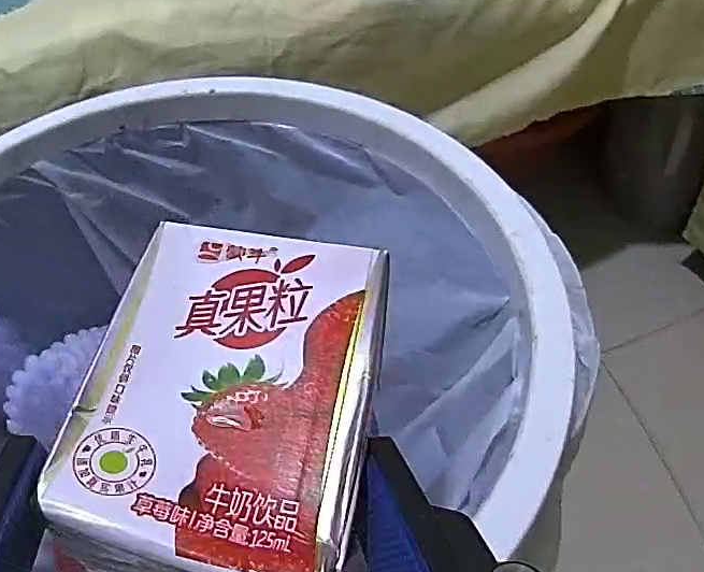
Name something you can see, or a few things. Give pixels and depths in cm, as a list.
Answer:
- open white bin (555, 308): 17.6 cm
- strawberry milk carton (232, 404): 10.8 cm

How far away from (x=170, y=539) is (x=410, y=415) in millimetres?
148

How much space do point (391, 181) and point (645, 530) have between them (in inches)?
22.91

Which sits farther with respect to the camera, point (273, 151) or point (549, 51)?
point (549, 51)

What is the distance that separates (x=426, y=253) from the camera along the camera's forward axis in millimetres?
235

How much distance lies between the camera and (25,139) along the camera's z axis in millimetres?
235

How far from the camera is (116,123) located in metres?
0.252

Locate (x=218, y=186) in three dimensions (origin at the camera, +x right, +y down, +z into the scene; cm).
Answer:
(-5.7, -4.3, 27.8)

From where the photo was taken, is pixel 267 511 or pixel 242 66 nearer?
pixel 267 511

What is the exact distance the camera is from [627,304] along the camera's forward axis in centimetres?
84.0

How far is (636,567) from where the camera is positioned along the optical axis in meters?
0.606

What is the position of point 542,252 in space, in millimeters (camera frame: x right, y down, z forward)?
(57, -10, 190)

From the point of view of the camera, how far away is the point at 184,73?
51.0 centimetres

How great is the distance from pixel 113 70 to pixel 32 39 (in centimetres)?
7.8

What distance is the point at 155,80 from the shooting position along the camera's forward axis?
1.669 ft

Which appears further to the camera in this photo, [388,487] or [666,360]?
[666,360]

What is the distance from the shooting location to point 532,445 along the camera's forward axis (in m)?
0.145

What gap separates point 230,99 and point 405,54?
0.344 meters
